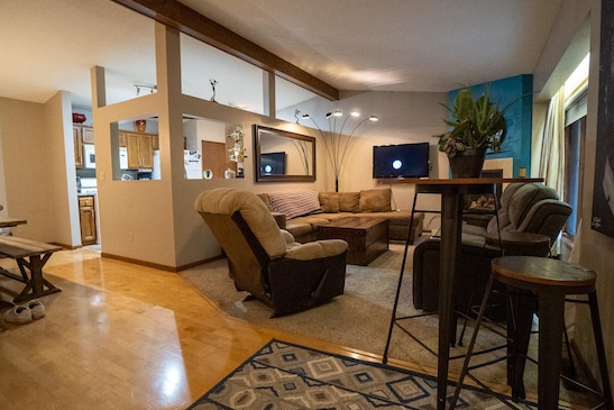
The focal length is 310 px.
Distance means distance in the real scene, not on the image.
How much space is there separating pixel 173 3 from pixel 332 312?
10.9 feet

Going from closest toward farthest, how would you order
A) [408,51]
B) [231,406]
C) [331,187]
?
1. [231,406]
2. [408,51]
3. [331,187]

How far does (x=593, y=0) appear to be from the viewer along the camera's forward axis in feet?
5.49

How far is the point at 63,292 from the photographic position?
2.98 meters

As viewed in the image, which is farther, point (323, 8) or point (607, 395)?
point (323, 8)

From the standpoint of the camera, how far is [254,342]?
1.99 meters

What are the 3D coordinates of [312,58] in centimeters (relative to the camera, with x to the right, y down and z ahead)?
(9, -213, 445)

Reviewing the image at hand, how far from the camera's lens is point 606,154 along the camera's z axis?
129 centimetres

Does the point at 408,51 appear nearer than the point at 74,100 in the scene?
Yes

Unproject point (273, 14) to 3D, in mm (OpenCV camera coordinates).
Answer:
(-343, -1967, 3161)

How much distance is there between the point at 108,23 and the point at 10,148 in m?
3.00

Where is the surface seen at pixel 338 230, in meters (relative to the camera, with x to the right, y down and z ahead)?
(0.39, 0.32, 3.77)

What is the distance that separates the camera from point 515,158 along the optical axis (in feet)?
14.4

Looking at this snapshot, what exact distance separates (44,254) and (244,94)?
13.6 feet

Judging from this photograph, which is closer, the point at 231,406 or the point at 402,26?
the point at 231,406

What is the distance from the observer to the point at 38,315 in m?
2.41

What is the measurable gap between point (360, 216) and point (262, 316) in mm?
2975

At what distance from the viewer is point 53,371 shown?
68.3 inches

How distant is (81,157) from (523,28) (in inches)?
253

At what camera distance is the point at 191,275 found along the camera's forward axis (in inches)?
135

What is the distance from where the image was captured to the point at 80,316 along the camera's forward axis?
2451 mm

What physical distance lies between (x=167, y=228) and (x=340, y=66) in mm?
3377

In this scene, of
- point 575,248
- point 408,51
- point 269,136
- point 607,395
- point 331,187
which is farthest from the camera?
point 331,187
